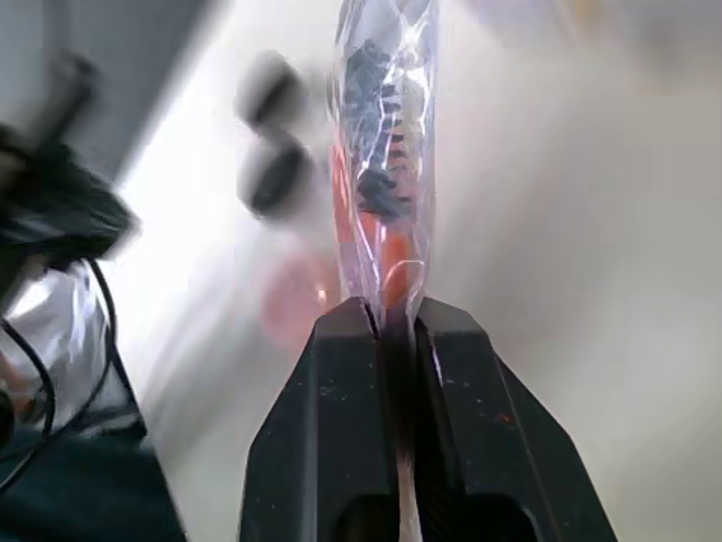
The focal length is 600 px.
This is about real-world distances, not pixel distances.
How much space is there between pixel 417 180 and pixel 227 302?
1.153ft

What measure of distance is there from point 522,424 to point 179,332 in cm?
43.4

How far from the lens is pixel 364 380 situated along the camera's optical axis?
0.067 meters

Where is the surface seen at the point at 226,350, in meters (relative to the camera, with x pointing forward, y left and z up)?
(0.405, 0.092, -0.054)

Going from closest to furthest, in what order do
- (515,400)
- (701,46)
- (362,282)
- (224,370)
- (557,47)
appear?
(515,400) < (362,282) < (701,46) < (557,47) < (224,370)

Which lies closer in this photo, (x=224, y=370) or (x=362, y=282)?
(x=362, y=282)

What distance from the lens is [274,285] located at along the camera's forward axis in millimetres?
392

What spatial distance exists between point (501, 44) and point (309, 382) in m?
0.298

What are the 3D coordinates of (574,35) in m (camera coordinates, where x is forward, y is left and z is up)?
(0.266, -0.095, 0.104)

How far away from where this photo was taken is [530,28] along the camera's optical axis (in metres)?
0.282

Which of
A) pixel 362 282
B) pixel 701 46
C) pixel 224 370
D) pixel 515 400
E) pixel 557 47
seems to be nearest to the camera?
pixel 515 400

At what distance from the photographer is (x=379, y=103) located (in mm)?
103

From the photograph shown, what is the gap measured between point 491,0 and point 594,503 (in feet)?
0.875

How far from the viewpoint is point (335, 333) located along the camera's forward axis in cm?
7.5

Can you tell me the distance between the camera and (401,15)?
0.106 metres

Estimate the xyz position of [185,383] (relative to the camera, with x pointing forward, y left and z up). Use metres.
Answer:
(0.428, 0.127, -0.081)

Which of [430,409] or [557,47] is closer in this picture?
[430,409]

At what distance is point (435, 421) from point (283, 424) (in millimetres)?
17

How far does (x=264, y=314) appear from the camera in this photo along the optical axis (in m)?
0.387

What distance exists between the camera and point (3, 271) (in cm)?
24.2

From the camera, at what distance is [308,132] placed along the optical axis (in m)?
0.435
